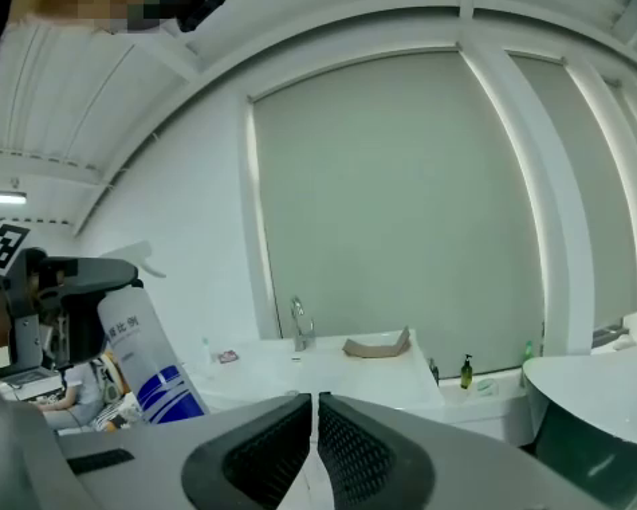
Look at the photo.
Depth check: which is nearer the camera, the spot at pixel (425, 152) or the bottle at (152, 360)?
The bottle at (152, 360).

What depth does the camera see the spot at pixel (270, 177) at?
1291 mm.

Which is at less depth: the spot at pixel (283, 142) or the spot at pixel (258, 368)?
The spot at pixel (258, 368).

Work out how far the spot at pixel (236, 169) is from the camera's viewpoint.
1167 mm.

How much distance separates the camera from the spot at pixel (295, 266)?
1183 mm.

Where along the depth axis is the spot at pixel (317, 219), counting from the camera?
1169 mm.

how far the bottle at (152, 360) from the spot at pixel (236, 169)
1236 mm.

